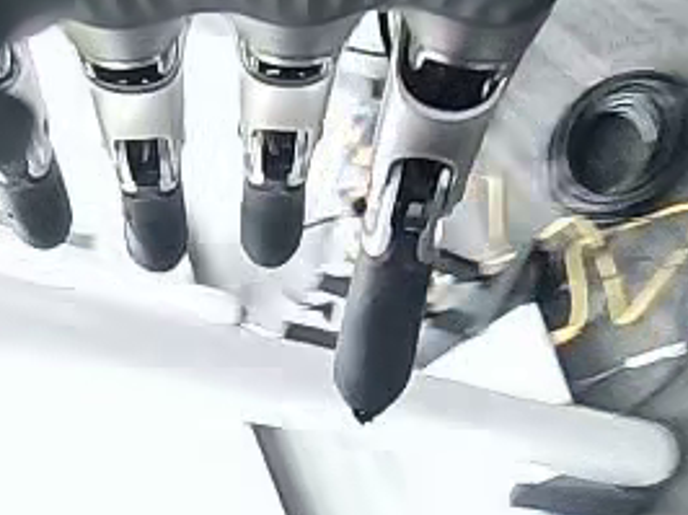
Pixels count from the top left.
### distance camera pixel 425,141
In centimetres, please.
Pixel 425,141 has a depth from the camera of 13.1 centimetres.

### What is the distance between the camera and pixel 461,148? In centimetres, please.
The depth of pixel 461,148 is 13.7 centimetres.

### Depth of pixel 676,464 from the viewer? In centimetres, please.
The range from the camera to pixel 676,464 is 81.1 centimetres.

